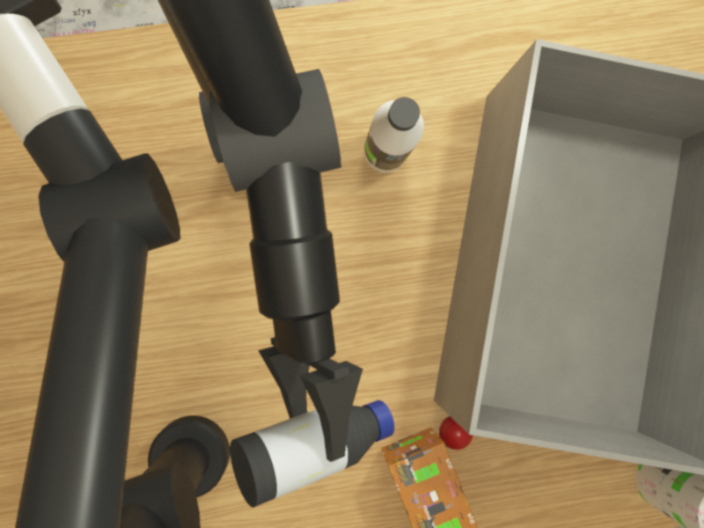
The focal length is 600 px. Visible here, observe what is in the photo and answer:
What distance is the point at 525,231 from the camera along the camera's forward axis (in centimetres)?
73.7

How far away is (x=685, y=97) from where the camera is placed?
62.9 centimetres

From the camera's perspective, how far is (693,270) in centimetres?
68.3

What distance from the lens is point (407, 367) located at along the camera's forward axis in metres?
0.72

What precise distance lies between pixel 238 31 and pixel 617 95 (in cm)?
49.7

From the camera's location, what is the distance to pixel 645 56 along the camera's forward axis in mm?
759

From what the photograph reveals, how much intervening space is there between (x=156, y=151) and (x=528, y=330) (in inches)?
19.64

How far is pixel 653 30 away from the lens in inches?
29.95

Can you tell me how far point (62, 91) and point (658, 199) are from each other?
67.3 centimetres

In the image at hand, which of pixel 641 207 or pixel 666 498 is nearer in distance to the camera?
pixel 666 498

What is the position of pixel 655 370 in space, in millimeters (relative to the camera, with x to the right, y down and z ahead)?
(364, 129, 720)

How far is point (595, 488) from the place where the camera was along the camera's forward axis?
0.73 metres

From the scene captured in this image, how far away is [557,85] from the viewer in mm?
660

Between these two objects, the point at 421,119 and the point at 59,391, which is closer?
the point at 59,391

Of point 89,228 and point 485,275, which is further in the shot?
point 485,275

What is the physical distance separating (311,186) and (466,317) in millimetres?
307

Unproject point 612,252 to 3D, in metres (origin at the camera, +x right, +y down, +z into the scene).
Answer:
(0.323, -0.015, 0.742)
